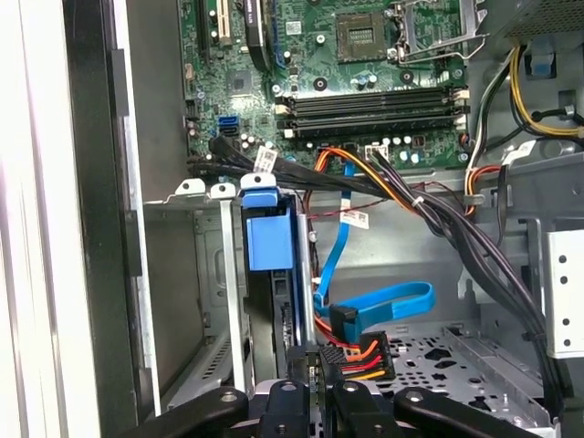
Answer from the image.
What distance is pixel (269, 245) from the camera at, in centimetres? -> I'd estimate 18.1 centimetres.
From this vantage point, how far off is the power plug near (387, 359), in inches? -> I'd estimate 7.4 inches.
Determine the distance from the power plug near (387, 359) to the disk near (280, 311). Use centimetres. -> ~6.2 centimetres
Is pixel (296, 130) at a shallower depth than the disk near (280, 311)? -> no
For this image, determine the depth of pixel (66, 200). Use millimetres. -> Roughly 350 millimetres from the viewpoint.
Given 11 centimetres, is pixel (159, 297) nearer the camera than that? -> no
